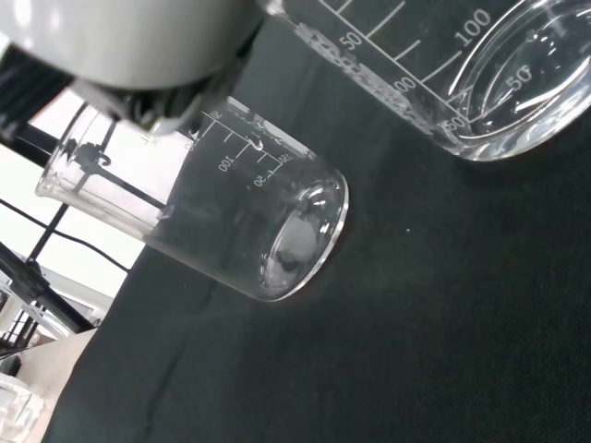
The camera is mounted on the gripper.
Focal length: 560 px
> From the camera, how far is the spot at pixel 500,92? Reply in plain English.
The estimated depth of the spot at pixel 500,92 from the camera is 0.143 meters.
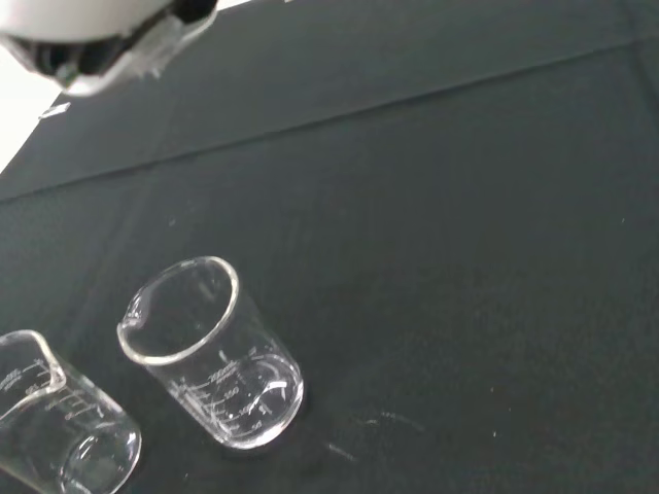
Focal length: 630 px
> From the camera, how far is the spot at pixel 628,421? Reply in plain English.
The estimated depth of the spot at pixel 628,421 from the camera is 0.306 meters.
